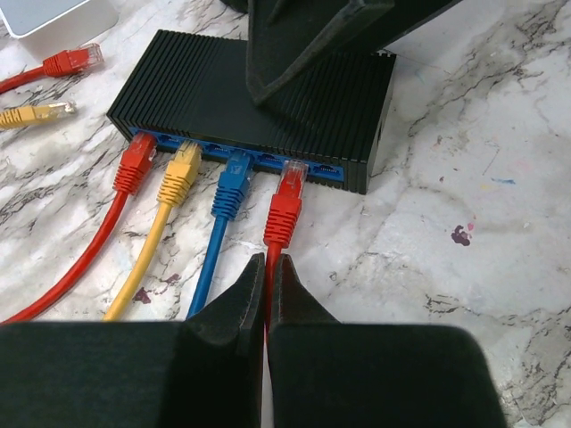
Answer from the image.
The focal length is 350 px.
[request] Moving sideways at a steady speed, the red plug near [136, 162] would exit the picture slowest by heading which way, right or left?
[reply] Right.
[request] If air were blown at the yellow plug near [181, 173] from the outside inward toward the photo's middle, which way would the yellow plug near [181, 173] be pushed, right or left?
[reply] Right.
